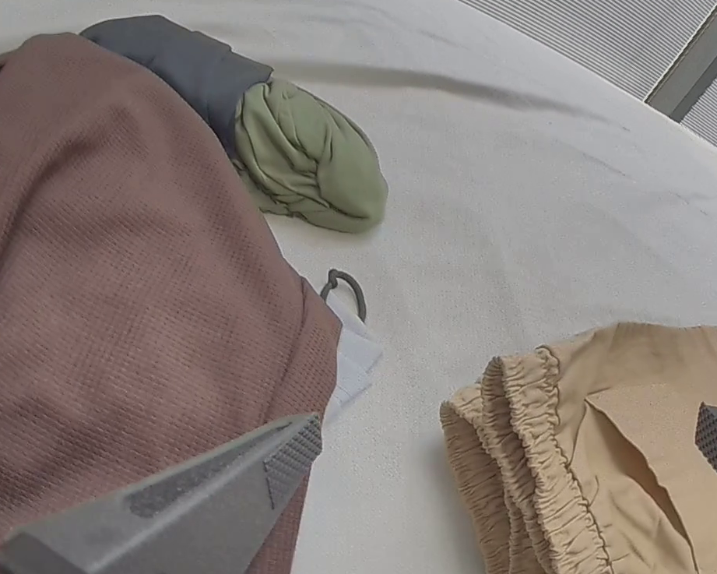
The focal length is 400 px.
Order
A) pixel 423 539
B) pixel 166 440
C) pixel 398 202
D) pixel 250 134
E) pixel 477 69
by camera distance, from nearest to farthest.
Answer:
pixel 166 440 < pixel 423 539 < pixel 250 134 < pixel 398 202 < pixel 477 69

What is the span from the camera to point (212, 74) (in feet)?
0.828

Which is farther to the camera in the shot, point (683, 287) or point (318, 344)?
point (683, 287)

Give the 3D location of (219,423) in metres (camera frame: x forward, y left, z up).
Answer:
(0.166, 0.057, -0.054)

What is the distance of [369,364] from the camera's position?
230 mm

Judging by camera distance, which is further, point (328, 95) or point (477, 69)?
point (477, 69)

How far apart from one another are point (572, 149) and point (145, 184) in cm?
51.6

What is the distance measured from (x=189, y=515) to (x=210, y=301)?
0.447 feet

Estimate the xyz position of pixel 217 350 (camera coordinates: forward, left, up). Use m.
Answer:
(0.180, 0.061, -0.027)

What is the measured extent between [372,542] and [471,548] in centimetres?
4.9

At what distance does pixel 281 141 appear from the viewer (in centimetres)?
26.0

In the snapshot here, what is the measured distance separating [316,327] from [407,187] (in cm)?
16.6

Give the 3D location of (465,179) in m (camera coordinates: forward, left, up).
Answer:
(0.359, -0.097, 0.100)

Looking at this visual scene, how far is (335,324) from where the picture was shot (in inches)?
9.01

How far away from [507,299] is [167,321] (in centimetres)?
21.9

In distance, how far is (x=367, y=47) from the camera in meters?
0.456

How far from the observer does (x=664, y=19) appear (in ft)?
2.831

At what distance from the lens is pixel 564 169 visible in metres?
0.439

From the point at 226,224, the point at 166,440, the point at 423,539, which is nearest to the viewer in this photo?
the point at 166,440

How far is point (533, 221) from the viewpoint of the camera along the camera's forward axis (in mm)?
352

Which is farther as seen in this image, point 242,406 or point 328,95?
point 328,95

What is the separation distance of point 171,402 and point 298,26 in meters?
0.440

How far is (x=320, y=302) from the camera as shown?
9.06 inches
